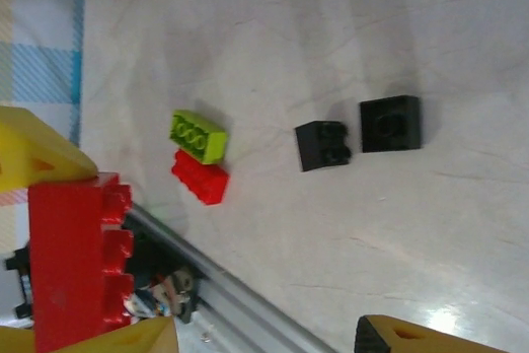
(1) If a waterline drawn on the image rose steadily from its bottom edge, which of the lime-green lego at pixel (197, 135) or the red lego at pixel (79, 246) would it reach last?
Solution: The lime-green lego
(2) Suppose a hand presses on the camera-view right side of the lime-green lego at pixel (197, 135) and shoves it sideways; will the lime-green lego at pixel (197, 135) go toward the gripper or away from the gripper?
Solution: Away from the gripper
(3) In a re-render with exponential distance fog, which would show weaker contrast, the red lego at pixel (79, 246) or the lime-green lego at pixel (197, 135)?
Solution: The lime-green lego
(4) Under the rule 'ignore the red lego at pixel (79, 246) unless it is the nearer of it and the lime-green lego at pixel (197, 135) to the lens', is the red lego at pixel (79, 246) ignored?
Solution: No
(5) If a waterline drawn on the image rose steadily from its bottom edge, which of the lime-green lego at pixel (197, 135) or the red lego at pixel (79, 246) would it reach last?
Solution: The lime-green lego
